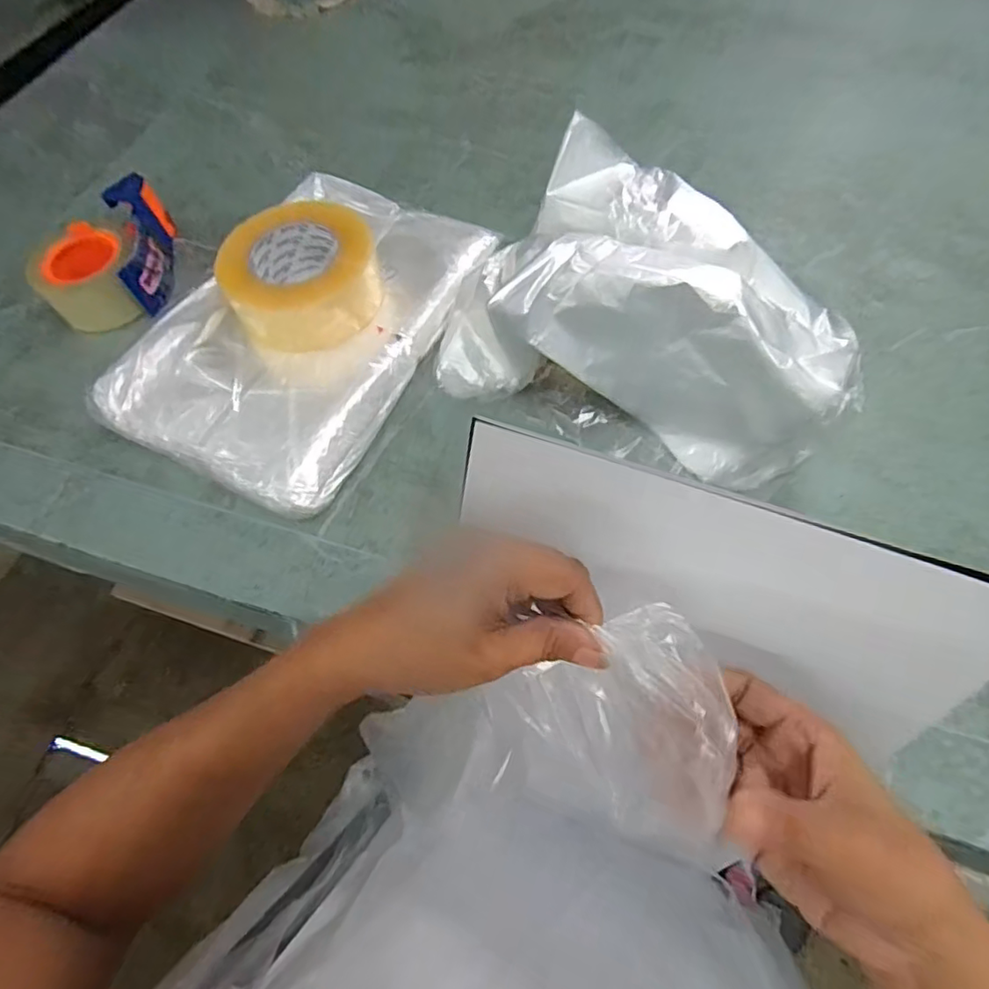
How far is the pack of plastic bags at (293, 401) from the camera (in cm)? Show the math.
Edges: (372, 191), (197, 471)
Physical size ≈ 30.2 cm
Size in pixels = √((372 − 197)² + (471 − 191)²) = 330 px
Focal length ≈ 570 px
Depth = focal length × physical size / size in pixels = 570 × 30.2 / 330 = 52.2 cm
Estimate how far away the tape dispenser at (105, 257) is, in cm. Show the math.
Edges: (51, 308), (163, 203)
Physical size ≈ 15.5 cm
Size in pixels = √((163 − 51)² + (308 − 203)²) = 154 px
Depth = focal length × physical size / size in pixels = 570 × 15.5 / 154 = 57.4 cm
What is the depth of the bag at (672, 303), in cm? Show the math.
Edges: (495, 252), (810, 454)
Physical size ≈ 29.8 cm
Size in pixels = √((810 − 495)² + (454 − 252)²) = 374 px
Depth = focal length × physical size / size in pixels = 570 × 29.8 / 374 = 45.4 cm
